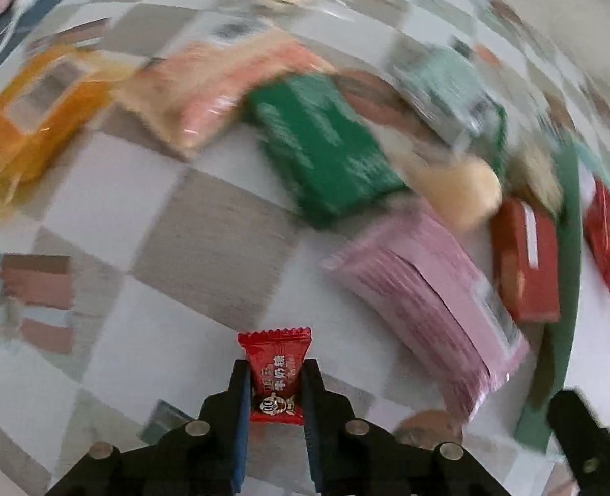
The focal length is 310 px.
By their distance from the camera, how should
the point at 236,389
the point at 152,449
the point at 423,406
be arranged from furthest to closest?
the point at 423,406, the point at 236,389, the point at 152,449

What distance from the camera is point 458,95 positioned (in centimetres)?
15.5

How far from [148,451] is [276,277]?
0.095m

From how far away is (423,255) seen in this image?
4.77 inches

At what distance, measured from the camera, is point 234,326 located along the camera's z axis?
134 mm

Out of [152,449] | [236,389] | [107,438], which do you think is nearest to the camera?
[152,449]

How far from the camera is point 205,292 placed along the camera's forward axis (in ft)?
0.445

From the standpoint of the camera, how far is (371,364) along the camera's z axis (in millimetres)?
141

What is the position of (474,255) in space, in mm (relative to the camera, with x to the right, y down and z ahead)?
(94, 2, 155)

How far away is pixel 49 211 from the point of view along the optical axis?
130 mm

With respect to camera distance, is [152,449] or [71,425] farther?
[71,425]

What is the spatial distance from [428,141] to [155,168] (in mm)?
151

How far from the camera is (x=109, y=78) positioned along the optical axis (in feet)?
0.496

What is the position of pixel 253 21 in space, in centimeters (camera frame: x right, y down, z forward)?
(-2.5, -13.4, 14.5)

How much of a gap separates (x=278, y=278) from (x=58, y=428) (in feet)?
0.471

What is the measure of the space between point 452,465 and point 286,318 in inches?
3.81

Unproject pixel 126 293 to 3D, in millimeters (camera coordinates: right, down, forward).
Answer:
(-84, 19, 129)

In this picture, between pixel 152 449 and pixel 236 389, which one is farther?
pixel 236 389

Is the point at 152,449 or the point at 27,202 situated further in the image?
the point at 27,202

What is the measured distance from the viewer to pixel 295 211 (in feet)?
0.496

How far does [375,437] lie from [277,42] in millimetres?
186

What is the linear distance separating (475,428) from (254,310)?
144 millimetres

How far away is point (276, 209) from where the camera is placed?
150mm
